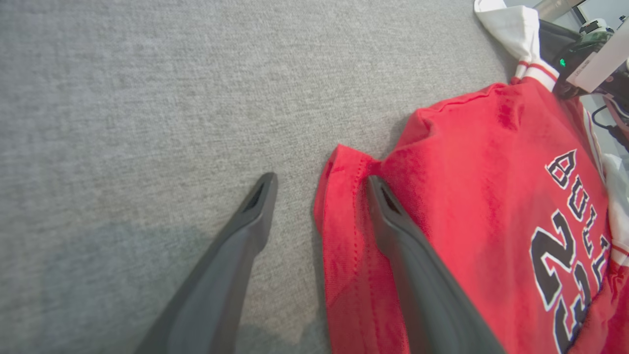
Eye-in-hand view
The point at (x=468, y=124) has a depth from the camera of 15 cm.
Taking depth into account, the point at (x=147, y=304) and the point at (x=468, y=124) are 18 cm apart.
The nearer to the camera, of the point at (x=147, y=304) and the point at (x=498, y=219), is the point at (x=147, y=304).
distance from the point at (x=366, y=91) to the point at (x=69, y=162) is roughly 12 cm
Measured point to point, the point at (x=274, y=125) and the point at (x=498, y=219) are 14 cm apart.
